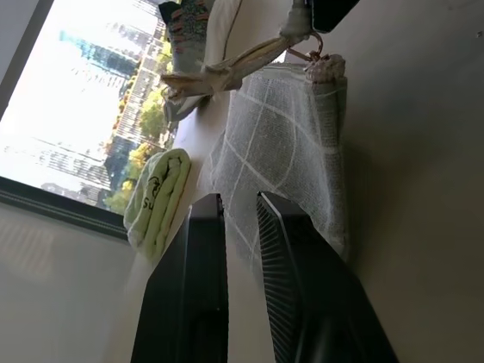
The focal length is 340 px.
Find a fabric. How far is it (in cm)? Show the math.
Pixel: (152, 206)
Edge pixels: (138, 251), (170, 150)
Span in pixels = √((170 - 138)² + (251 - 150)²) = 106 px
Actual span ≈ 13.5 cm
Depth = focal length × actual span / span in pixels = 340 × 13.5 / 106 = 43.3 cm
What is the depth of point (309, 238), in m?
0.07
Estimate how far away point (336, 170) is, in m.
0.13
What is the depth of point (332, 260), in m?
0.07
